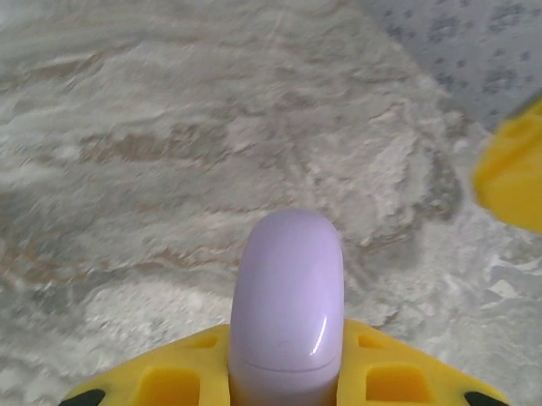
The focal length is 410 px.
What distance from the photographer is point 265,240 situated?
7.5 cm

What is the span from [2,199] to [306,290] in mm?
249

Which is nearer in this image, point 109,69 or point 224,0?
point 109,69

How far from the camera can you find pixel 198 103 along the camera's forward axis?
1.181 feet

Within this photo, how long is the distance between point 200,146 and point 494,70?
487 mm

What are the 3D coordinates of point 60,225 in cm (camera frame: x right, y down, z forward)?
(-13.2, 1.4, 25.5)

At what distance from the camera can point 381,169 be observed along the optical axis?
0.416m

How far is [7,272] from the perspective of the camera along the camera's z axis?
22.9cm

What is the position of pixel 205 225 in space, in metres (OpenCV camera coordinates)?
(-0.047, 0.016, 0.297)

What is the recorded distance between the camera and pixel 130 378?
6.6 centimetres

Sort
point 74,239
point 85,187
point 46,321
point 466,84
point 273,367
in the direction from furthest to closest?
point 466,84
point 85,187
point 74,239
point 46,321
point 273,367

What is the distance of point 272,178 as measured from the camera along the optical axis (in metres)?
0.348

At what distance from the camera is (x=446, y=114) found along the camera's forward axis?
0.535 metres

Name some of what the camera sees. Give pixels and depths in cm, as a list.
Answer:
- closed lavender case (287,289): 6.7 cm

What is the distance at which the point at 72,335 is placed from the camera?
0.741 feet

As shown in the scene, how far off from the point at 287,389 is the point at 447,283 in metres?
0.344

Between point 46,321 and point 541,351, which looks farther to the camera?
point 541,351

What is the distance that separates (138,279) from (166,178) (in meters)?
0.082
